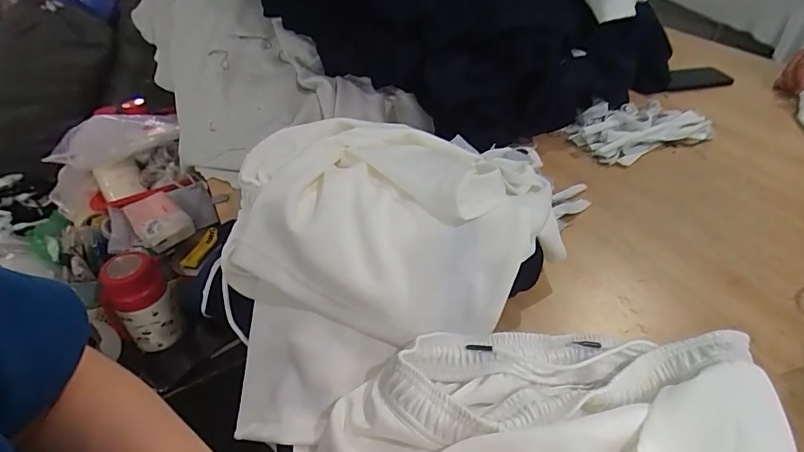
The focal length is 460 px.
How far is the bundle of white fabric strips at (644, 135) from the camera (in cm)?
78.0
